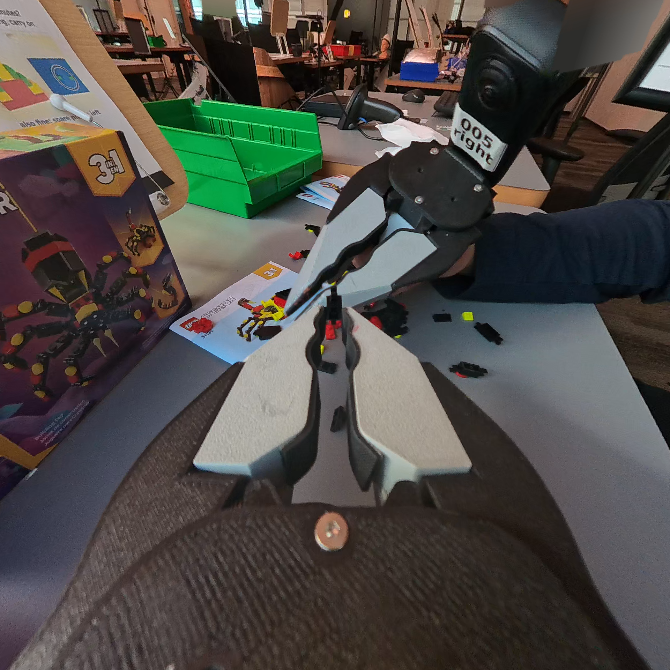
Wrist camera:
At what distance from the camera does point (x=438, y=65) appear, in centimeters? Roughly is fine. Somewhere near 207 cm.
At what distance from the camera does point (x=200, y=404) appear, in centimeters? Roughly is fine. Somewhere near 8 cm.
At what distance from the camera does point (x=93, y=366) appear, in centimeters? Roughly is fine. Somewhere near 19 cm.
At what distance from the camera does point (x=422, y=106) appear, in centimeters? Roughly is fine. Somewhere near 109 cm.
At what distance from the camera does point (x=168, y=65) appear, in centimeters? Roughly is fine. Somewhere near 432 cm.
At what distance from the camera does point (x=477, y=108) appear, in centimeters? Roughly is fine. Somewhere near 15 cm.
